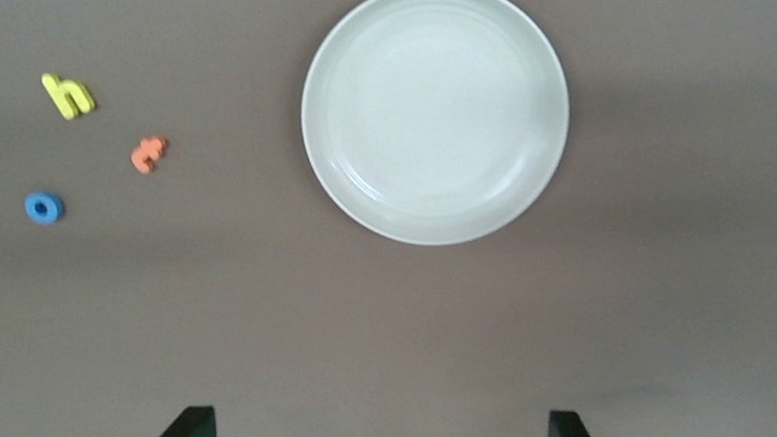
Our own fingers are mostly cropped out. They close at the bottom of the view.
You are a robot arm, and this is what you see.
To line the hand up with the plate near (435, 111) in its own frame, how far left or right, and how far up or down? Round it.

Move 1 inch right and 4 inches up.

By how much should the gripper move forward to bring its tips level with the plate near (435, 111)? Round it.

~11 inches.

